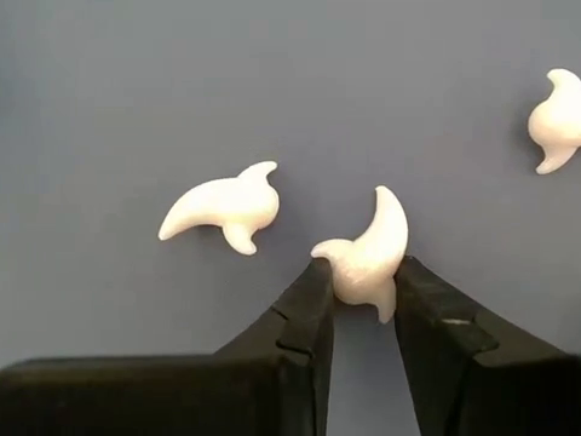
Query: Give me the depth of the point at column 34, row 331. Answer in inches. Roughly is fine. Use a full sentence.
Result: Seen from the camera, the point at column 34, row 331 lies at a depth of 5 in.
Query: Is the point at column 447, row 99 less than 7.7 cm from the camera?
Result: No
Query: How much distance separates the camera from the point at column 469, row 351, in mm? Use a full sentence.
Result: The depth of the point at column 469, row 351 is 60 mm.
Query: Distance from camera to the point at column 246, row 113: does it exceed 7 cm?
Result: Yes
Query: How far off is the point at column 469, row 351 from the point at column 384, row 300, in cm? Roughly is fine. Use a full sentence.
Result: Measured point to point, the point at column 384, row 300 and the point at column 469, row 351 are 4 cm apart.
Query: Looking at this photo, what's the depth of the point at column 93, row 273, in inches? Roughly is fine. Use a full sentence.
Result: The camera is separated from the point at column 93, row 273 by 5 in.
